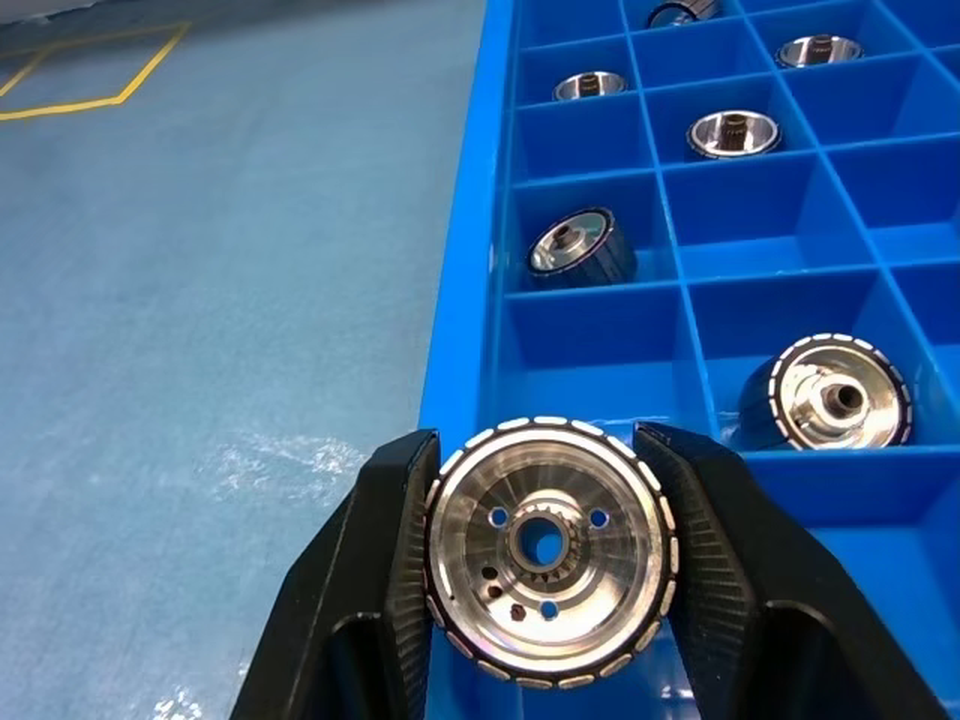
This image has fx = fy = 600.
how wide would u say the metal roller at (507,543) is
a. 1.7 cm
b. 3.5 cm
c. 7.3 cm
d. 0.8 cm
b
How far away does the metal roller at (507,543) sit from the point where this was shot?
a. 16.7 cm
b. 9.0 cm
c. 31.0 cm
b
